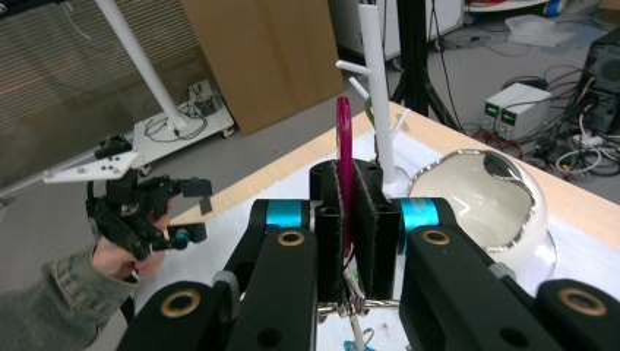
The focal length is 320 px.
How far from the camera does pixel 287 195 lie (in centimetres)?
53.3

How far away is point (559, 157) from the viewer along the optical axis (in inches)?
48.33

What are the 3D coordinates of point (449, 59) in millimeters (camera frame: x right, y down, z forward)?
(922, -764, 2090)

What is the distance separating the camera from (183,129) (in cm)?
204.3

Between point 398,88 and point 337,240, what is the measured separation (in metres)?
1.46

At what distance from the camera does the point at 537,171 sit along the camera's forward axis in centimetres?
46.0

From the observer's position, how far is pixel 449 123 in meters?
1.37

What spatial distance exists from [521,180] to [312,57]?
1724 mm

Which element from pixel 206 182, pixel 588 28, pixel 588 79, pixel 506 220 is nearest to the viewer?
pixel 506 220

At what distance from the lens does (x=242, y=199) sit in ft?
1.89

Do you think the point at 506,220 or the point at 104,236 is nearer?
the point at 506,220

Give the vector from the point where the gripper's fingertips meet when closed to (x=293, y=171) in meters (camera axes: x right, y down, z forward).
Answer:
(-0.041, -0.012, 0.493)

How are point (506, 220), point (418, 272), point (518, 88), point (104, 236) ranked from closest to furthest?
point (418, 272)
point (506, 220)
point (104, 236)
point (518, 88)

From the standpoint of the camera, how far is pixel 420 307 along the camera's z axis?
6.9 cm

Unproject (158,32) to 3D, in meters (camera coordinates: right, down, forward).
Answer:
(-0.961, -0.901, 2.005)

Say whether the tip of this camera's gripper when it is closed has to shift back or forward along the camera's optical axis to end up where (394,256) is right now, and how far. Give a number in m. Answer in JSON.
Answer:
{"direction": "back", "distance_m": 0.031}

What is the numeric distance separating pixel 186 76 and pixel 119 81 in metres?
0.43

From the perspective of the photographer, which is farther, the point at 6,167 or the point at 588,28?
the point at 6,167

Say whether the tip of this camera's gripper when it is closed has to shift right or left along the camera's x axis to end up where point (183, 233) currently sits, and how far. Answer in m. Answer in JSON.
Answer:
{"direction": "left", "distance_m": 0.149}

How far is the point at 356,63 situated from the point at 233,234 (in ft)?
6.76

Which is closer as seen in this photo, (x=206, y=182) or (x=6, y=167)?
(x=206, y=182)

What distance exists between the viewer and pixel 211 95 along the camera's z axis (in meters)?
2.10

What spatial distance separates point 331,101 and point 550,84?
1.18 meters

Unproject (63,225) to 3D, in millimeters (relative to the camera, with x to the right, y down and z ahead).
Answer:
(-1358, 282, 1737)

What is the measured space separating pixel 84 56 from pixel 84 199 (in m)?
0.89

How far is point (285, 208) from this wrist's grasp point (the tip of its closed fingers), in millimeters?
31

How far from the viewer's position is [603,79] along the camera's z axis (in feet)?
3.92
